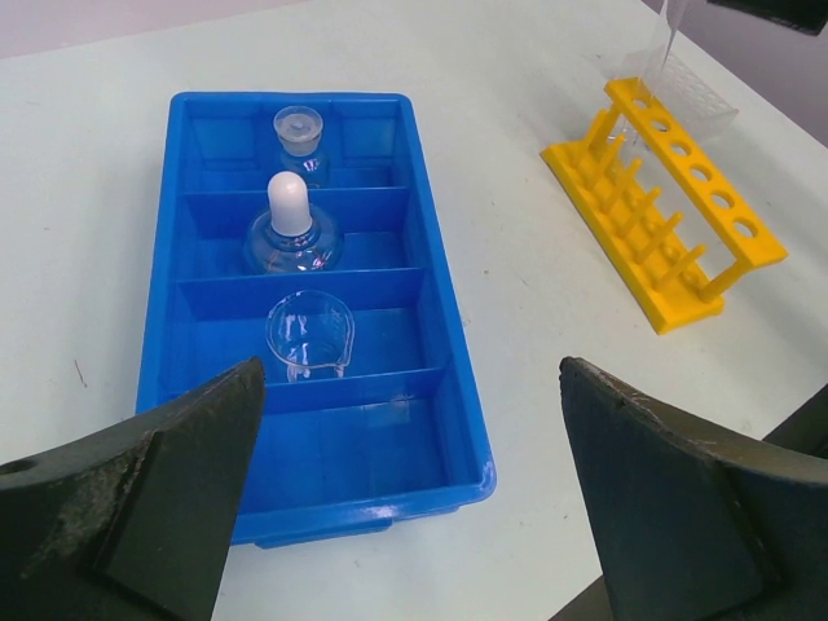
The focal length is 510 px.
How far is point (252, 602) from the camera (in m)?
0.311
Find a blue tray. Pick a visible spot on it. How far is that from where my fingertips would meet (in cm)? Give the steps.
Where the fingertips would meet: pixel (412, 374), depth ≈ 14.9 cm
Blue tray: pixel (381, 445), depth ≈ 36.5 cm
Ahead = object depth - fingertip depth = 36.5 - 14.9 = 21.6 cm
Right of the fingertips ≈ -2.5 cm
Down from the fingertips ≈ 7.7 cm
Straight-line distance = √(ahead² + right² + down²) = √(21.6² + (-2.5)² + 7.7²) = 23.1 cm
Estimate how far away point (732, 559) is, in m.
0.069
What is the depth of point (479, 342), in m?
0.425
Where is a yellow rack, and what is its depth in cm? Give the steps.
Location: (663, 274)
Edge pixels: (588, 131), (722, 291)
Span in pixels = √((722 - 588)² + (291 - 131)²) = 209 px
Physical span ≈ 20.8 cm
Depth = focal length × physical span / span in pixels = 510 × 20.8 / 209 = 50.8 cm
